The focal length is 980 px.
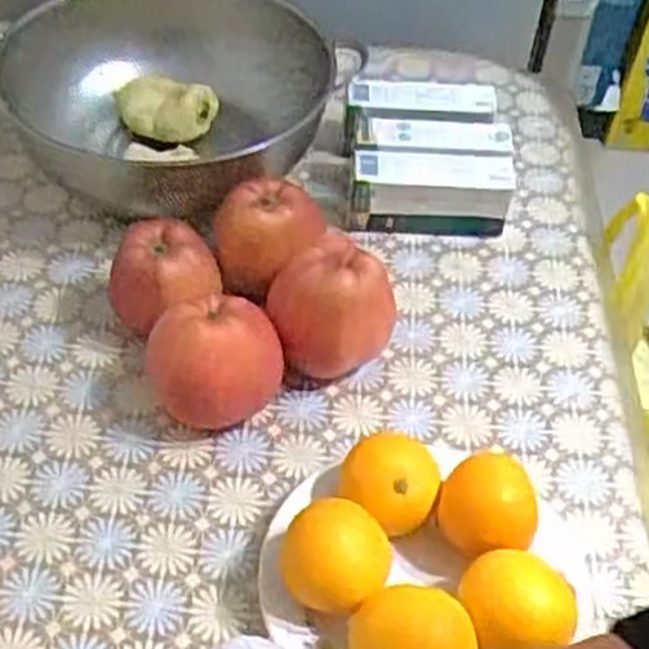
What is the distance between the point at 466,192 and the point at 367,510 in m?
0.315

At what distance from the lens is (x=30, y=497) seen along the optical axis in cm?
64.1

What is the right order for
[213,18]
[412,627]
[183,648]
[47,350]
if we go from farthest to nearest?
1. [213,18]
2. [47,350]
3. [183,648]
4. [412,627]

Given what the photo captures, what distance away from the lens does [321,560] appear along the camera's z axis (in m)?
0.556

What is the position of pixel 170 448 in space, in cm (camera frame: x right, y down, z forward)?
(-10.7, 8.7, 67.5)

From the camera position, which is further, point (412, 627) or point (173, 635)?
point (173, 635)

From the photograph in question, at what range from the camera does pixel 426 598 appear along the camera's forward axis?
1.786 ft

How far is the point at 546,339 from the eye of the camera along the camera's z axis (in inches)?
30.25

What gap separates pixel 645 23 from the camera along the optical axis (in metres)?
2.081

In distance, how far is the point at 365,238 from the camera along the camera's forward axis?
0.837 meters

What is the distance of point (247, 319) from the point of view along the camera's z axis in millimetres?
653

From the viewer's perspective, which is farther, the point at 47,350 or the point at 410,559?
the point at 47,350

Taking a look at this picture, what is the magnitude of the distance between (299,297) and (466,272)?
206mm

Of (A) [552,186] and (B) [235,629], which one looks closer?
(B) [235,629]

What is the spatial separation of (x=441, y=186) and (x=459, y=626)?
39.3 centimetres

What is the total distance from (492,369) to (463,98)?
28.5cm

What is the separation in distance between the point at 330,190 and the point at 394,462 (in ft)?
1.135

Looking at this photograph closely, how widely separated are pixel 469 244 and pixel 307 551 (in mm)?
367

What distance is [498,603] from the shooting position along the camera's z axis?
0.540 meters

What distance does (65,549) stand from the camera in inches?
24.33

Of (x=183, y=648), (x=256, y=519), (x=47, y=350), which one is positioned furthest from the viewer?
(x=47, y=350)

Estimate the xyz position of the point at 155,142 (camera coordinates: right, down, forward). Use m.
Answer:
(-0.151, -0.161, 0.876)

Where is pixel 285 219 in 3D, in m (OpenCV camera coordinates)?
(-0.029, -0.077, 0.730)
